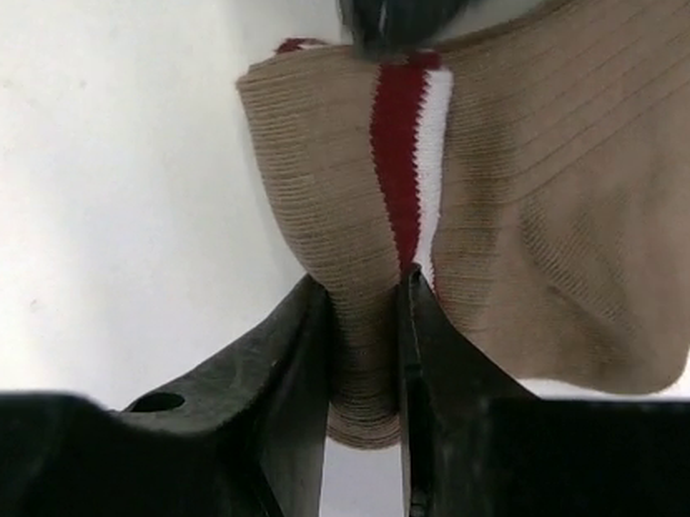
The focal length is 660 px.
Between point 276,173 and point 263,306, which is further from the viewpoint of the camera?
point 263,306

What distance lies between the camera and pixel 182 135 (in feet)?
0.490

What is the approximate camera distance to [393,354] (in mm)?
134

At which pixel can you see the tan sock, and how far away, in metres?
(592, 172), 0.151 metres

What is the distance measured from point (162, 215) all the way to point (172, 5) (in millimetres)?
48

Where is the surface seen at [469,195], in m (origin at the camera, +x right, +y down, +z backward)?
(0.029, -0.015, -0.150)

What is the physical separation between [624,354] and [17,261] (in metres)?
0.152

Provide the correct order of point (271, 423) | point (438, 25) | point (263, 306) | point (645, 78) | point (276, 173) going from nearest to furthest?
point (271, 423) → point (438, 25) → point (276, 173) → point (645, 78) → point (263, 306)

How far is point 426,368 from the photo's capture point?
0.090m

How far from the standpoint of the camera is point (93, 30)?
140 millimetres

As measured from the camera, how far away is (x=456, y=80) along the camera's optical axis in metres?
0.140

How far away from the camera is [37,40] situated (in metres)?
0.141

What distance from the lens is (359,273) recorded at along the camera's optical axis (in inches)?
4.99

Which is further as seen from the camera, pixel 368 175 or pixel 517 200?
pixel 517 200

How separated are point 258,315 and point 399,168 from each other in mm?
59

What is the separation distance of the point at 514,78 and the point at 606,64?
23 millimetres

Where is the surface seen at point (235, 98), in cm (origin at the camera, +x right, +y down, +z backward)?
(-2.5, -3.6, -14.7)

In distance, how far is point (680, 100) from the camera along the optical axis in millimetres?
147
